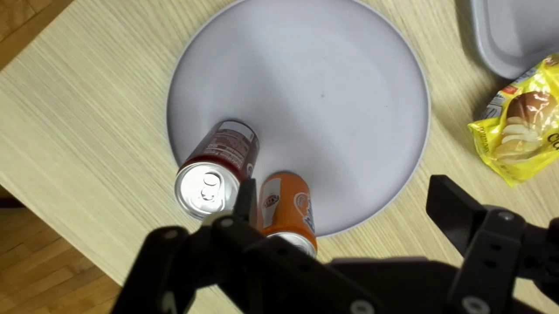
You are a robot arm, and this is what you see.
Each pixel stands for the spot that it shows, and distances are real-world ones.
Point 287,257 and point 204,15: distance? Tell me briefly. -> About 10.7 in.
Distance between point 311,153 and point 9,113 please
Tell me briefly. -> Estimated: 12.7 in.
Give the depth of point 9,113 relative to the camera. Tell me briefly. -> About 13.2 in from the camera.
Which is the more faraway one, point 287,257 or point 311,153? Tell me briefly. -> Point 311,153 is farther.
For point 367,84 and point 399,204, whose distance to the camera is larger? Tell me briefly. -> Point 399,204, it's more distant.
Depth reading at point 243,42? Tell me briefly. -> It's about 11.9 in away.
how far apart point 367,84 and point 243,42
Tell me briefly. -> 5.0 in or so.
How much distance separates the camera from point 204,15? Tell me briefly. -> Point 204,15 sits about 11.7 in away.
